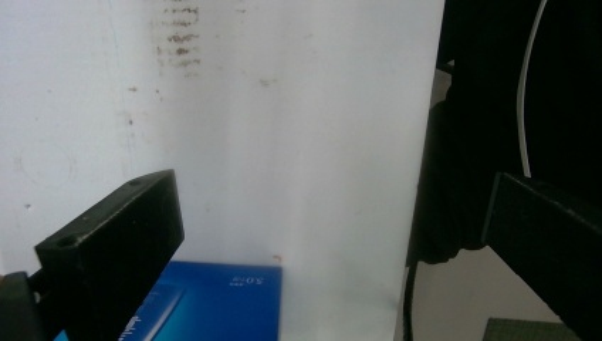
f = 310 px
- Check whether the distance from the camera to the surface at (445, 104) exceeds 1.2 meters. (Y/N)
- N
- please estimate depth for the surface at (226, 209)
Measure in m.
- 0.326 meters
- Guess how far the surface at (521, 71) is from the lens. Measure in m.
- 0.376 meters
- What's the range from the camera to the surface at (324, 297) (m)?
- 0.358 meters
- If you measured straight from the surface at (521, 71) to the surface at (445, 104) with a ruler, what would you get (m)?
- 0.105 meters
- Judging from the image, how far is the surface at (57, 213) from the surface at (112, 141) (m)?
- 0.106 meters
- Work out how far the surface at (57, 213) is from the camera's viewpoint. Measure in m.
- 0.325 meters
